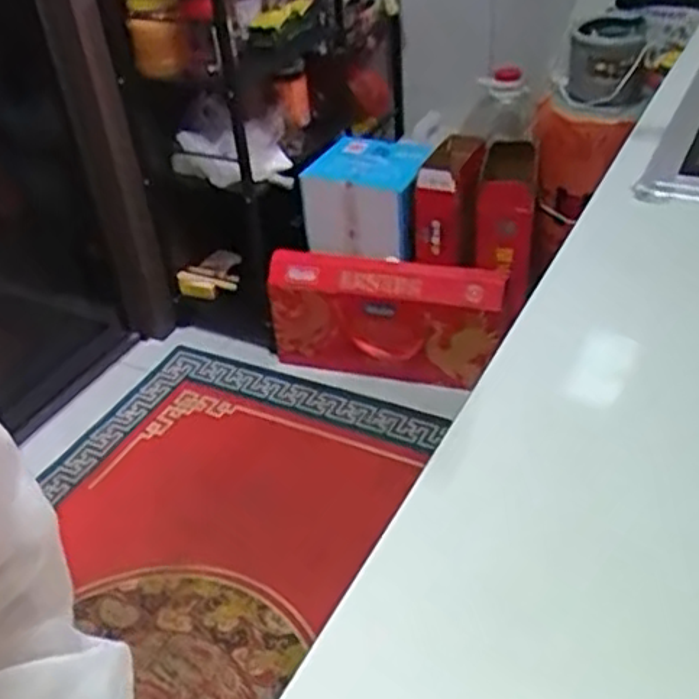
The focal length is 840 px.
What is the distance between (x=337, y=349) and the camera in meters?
2.03

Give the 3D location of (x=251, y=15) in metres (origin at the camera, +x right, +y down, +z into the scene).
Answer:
(-0.213, -0.719, 1.864)

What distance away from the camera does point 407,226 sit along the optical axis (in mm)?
1929

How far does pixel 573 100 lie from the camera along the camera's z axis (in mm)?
1872

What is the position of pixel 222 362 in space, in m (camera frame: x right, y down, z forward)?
(-0.326, 0.034, 2.137)

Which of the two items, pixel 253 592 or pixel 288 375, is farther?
pixel 288 375

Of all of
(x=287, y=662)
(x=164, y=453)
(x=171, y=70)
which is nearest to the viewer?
(x=287, y=662)

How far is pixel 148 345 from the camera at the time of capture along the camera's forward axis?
86.91 inches

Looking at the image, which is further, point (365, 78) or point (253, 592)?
point (365, 78)

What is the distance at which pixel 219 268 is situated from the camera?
210.9cm

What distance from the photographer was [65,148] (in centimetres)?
187.8

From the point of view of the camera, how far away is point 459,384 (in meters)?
1.95

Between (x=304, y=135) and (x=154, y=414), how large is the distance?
0.76m

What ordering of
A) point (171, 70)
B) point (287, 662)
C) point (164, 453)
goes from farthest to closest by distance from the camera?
point (164, 453) → point (171, 70) → point (287, 662)

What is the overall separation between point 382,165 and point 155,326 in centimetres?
73.7

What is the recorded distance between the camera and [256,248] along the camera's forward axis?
199.1 centimetres

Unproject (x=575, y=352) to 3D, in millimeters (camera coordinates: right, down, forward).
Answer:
(407, 6, 1522)

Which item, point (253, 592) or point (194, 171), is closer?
point (253, 592)

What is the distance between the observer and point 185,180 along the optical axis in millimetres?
1993

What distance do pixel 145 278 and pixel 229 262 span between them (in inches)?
8.69

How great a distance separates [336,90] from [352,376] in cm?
68.3

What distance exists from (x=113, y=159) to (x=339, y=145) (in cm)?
51.5

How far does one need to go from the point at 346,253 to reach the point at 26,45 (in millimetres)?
787
